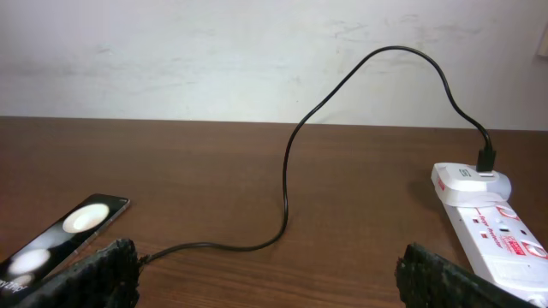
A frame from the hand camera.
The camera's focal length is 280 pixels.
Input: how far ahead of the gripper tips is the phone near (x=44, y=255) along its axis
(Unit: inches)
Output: 6.7 in
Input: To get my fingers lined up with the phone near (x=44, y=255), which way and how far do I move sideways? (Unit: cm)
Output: left 26.6 cm
